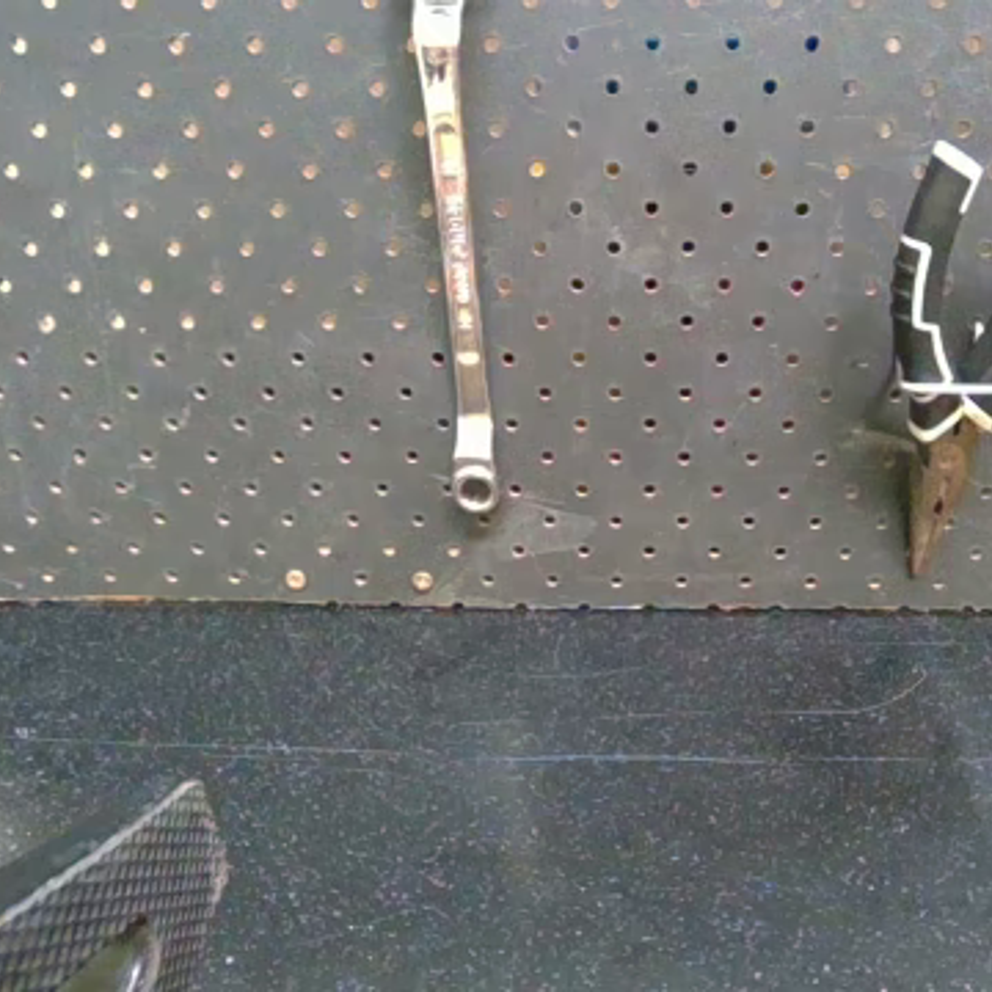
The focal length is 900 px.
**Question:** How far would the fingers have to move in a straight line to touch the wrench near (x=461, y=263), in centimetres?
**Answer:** 24.2

